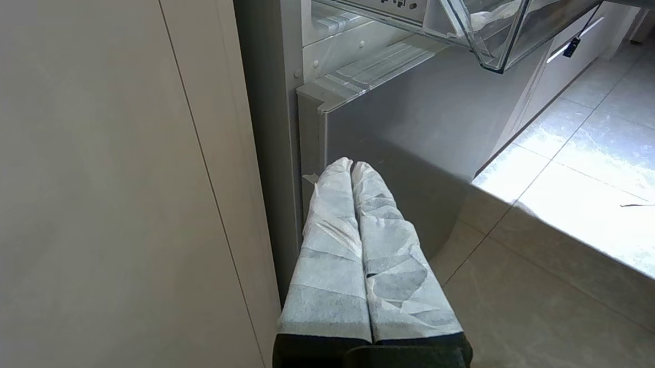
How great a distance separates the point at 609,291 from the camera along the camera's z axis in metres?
0.991

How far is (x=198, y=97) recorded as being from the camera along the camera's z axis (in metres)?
0.355

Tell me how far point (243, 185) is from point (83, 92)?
0.635 feet

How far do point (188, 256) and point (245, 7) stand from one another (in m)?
0.335

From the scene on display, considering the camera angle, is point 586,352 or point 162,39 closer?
point 162,39

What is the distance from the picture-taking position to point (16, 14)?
269 mm

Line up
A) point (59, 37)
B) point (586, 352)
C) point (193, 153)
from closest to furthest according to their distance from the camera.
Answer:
point (59, 37) < point (193, 153) < point (586, 352)

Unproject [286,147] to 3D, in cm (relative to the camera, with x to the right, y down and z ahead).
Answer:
(-5.0, -4.3, 42.9)

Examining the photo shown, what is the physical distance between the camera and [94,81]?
1.037 feet

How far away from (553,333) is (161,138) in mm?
1017

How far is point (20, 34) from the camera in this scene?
0.277 meters

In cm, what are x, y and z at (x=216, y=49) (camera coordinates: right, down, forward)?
(-10.3, -12.4, 33.0)

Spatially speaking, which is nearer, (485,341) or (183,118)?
(183,118)

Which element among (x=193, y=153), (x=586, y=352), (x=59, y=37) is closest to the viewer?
(x=59, y=37)

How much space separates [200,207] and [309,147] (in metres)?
0.161

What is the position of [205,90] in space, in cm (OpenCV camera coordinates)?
(-12.1, -9.3, 35.3)

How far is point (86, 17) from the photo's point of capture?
284 mm

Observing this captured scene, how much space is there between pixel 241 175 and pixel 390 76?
217 mm

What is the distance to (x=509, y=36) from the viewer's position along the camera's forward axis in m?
0.396

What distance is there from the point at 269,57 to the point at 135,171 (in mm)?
193

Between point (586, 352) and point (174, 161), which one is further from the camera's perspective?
point (586, 352)

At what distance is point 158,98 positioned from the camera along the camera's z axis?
1.127 ft

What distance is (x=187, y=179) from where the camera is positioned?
41.7cm
